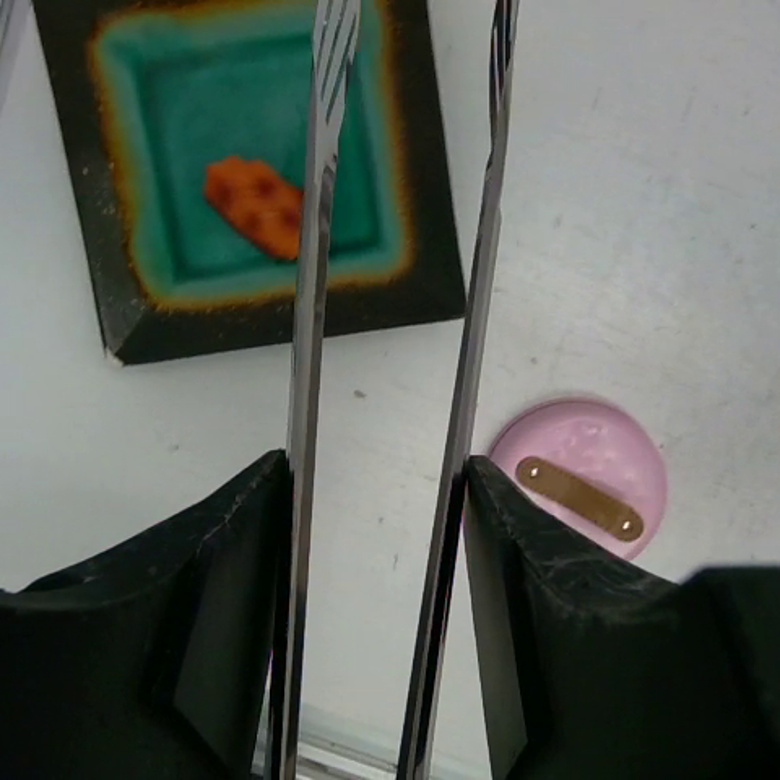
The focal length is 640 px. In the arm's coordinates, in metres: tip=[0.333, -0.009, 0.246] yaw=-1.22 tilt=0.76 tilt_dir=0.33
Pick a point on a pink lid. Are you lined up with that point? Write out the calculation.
Pink lid: at (587, 437)
Where the gripper would land if it went straight down: (387, 374)
Offset right in the picture ≈ 0.114 m
Offset up in the picture ≈ -0.034 m
Picture right, in the arm's axes = (cos(yaw), sin(yaw)) = (cos(-1.22), sin(-1.22)) = (0.344, -0.939)
Picture up, in the arm's axes = (-sin(yaw), cos(yaw)) = (0.939, 0.344)
Move = offset right * picture right + offset up * picture up = 0.114 * (0.344, -0.939) + (-0.034) * (0.939, 0.344) = (0.007, -0.119) m
Goal = tip + move = (0.333, -0.009) + (0.007, -0.119) = (0.340, -0.128) m
Distance to move = sqrt(0.007^2 + (-0.119)^2) = 0.119 m
Lined up (within 0.02 m)? 0.119 >= 0.02, so no
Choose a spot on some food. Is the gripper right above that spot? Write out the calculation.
Food: at (244, 190)
Where the gripper would land if it went straight down: (387, 374)
Offset right in the picture ≈ -0.080 m
Offset up in the picture ≈ 0.104 m
Picture right, in the arm's axes = (cos(yaw), sin(yaw)) = (cos(-1.22), sin(-1.22)) = (0.344, -0.939)
Picture up, in the arm's axes = (-sin(yaw), cos(yaw)) = (0.939, 0.344)
Move = offset right * picture right + offset up * picture up = -0.080 * (0.344, -0.939) + 0.104 * (0.939, 0.344) = (0.070, 0.111) m
Goal = tip + move = (0.333, -0.009) + (0.070, 0.111) = (0.403, 0.102) m
Distance to move = sqrt(0.070^2 + 0.111^2) = 0.131 m
Lined up (within 0.02 m)? 0.131 >= 0.02, so no
